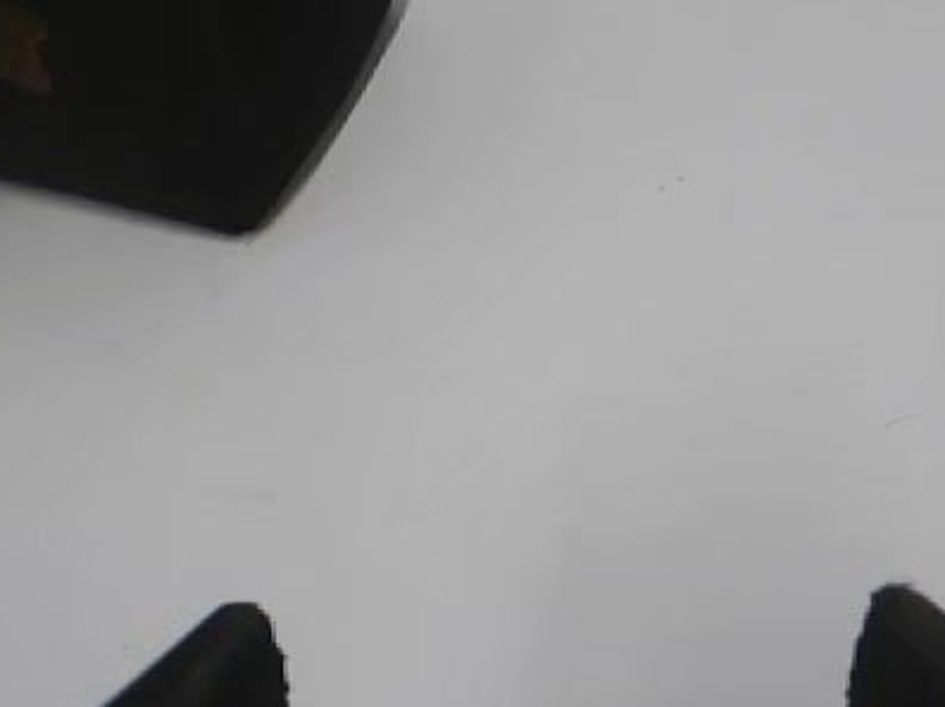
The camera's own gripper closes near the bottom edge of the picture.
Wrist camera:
If the end effector wanted to touch the bag near <174, 89>, how should it shift along each of its own axes?
Answer: left by 13.0 cm / up by 1.9 cm / forward by 31.8 cm
